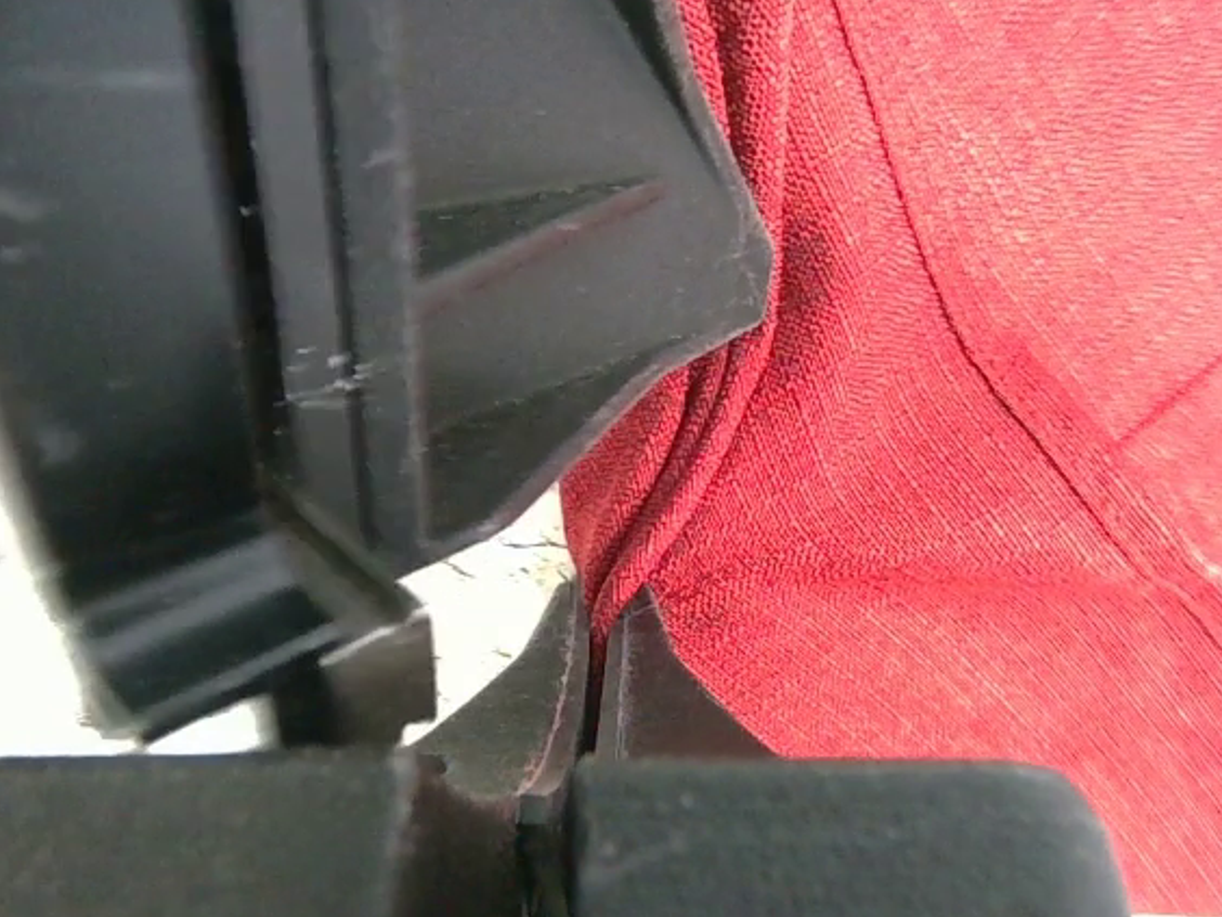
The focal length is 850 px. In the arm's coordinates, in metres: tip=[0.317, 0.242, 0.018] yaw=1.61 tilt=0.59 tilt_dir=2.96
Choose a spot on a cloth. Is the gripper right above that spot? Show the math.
Cloth: pixel (995, 504)
Where the gripper would land: (608, 604)
Gap right in the picture ≈ 0.070 m
Gap up in the picture ≈ 0.014 m
Picture right, in the arm's axes = (cos(yaw), sin(yaw)) = (cos(1.61), sin(1.61)) = (-0.039, 0.999)
Picture up, in the arm's axes = (-sin(yaw), cos(yaw)) = (-0.999, -0.039)
Move = gap right × picture right + gap up × picture up = 0.070 × (-0.039, 0.999) + 0.014 × (-0.999, -0.039) = (-0.017, 0.069) m
Goal = tip + move = (0.317, 0.242) + (-0.017, 0.069) = (0.300, 0.311) m
Length of the move = √((-0.017)² + 0.069²) = 0.071 m
Lined up (within 0.02 m)? 0.071 ≥ 0.02, so no
